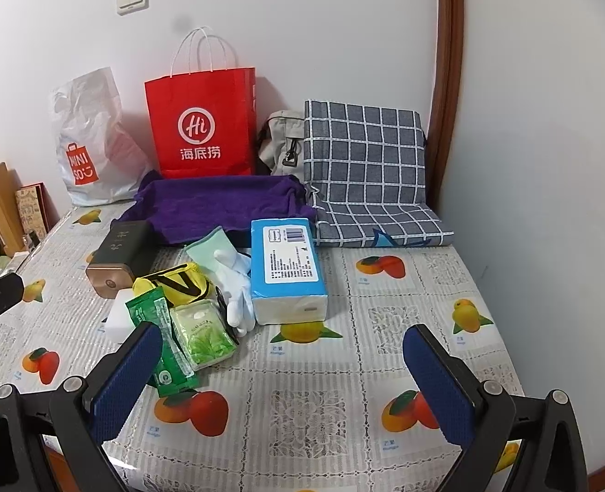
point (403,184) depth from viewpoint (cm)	57
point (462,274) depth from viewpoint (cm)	44
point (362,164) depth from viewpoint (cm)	56
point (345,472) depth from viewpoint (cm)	21
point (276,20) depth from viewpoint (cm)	51
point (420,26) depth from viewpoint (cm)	52
